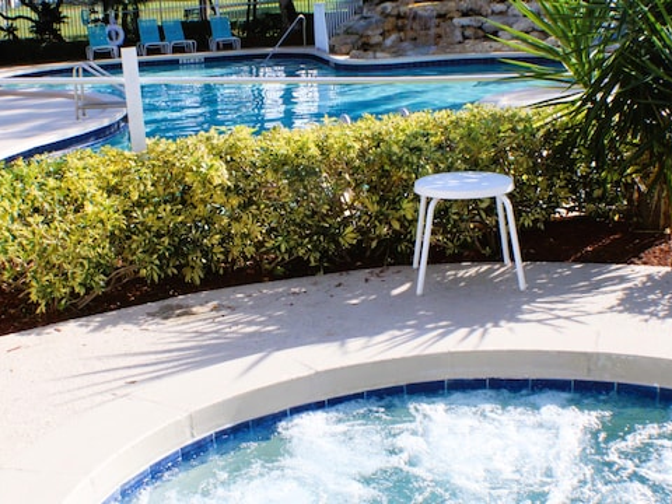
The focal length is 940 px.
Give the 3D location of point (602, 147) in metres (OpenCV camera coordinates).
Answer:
(1.56, -0.61, 5.55)

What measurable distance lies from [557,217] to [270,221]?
2.07m

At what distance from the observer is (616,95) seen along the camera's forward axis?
5.51 m

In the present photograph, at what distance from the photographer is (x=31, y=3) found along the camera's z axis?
25.2 metres

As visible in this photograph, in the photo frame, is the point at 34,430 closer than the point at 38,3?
Yes

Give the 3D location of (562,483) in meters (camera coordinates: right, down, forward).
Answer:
(0.88, 0.90, 3.69)

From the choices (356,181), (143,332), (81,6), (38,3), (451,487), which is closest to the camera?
(451,487)

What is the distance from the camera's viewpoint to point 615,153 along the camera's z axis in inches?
228

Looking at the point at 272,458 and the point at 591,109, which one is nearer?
the point at 272,458

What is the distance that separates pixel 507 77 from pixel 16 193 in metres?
2.91

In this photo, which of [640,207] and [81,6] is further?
[81,6]

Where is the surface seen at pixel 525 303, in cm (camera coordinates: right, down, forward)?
(100, 27, 500)

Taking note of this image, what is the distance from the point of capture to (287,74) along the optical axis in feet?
65.9

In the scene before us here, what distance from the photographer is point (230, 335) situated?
4.72 m

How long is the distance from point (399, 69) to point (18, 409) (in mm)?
16361

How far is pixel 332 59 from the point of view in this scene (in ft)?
66.6

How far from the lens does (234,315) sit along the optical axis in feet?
16.3

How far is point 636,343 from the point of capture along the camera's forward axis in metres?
4.44

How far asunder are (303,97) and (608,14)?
11.3m

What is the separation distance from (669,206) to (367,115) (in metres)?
1.96

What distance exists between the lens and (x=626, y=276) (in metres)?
5.36

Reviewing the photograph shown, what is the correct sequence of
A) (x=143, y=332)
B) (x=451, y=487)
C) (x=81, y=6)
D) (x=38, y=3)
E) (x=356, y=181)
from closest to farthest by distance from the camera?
(x=451, y=487), (x=143, y=332), (x=356, y=181), (x=38, y=3), (x=81, y=6)

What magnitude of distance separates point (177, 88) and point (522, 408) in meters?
15.3
